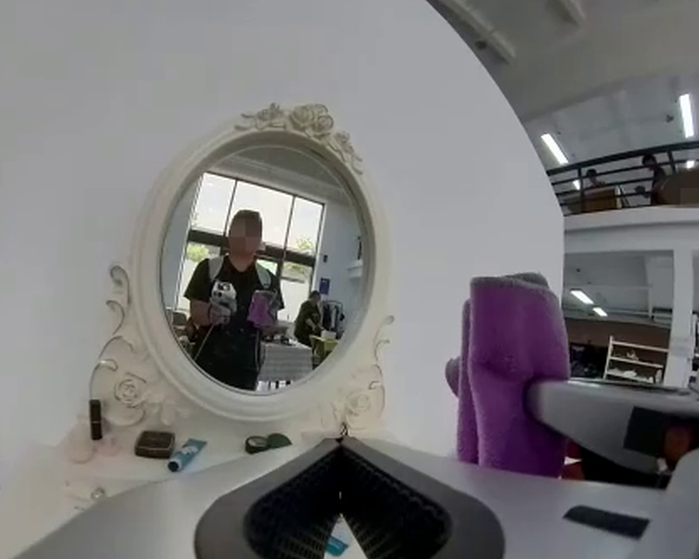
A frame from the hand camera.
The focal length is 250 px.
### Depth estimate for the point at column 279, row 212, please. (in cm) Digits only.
54.1

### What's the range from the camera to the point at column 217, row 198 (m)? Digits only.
0.471

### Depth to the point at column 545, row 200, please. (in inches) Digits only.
49.5

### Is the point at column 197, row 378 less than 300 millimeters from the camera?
nope

